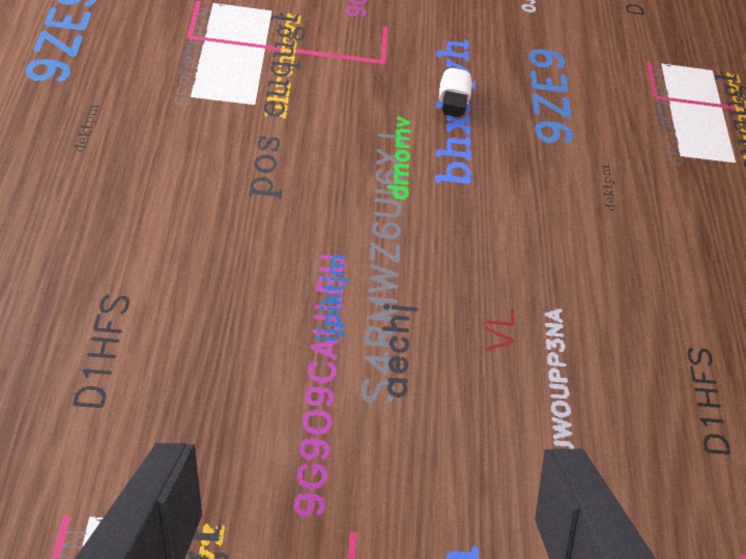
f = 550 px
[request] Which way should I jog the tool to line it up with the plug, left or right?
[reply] Right for the plug.
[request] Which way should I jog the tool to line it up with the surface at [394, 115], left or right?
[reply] Right for the surface at [394, 115].
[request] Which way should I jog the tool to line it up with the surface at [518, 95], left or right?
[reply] Right for the surface at [518, 95].
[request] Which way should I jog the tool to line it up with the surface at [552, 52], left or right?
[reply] Right for the surface at [552, 52].
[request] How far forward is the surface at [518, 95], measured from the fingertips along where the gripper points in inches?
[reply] 10.7 inches more.
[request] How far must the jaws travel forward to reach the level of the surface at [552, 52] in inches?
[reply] The surface at [552, 52]: 11.9 inches.
